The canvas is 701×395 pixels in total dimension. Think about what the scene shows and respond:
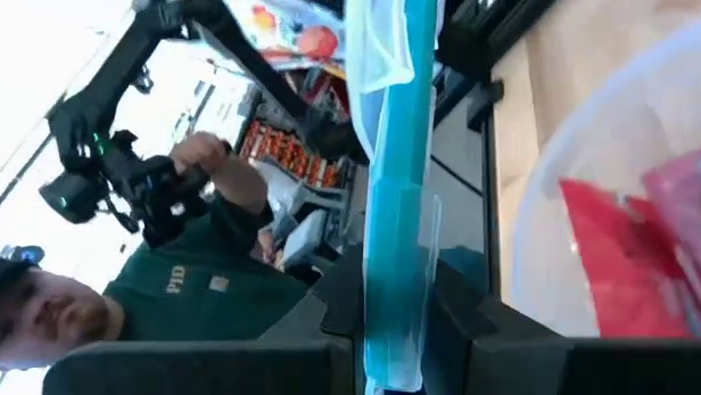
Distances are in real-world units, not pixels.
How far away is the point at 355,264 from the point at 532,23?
1.251 ft

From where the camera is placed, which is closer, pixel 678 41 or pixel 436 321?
pixel 436 321

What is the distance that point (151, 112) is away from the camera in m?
3.635

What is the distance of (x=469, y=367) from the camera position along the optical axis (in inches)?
2.40

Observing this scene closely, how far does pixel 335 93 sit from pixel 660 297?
9.101 ft

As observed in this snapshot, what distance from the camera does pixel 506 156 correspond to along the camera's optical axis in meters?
0.341

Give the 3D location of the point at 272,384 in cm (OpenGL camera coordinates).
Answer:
(-0.7, -1.8, -3.5)

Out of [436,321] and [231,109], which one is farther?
[231,109]

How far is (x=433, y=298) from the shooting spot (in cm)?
7.7

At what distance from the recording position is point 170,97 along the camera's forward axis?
3731 mm

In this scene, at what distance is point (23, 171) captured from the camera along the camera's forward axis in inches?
107.64

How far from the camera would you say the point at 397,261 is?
7.6 cm

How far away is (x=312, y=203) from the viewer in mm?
2408

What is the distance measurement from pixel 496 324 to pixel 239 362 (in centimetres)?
4.4

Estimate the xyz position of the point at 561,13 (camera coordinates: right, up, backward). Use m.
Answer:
(0.190, 0.166, -0.327)

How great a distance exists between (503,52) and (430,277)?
39.2 cm

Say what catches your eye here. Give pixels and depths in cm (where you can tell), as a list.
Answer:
- thin candy stick [396,165]: 7.6 cm
- green shirt [209,273]

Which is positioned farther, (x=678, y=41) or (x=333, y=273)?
(x=678, y=41)
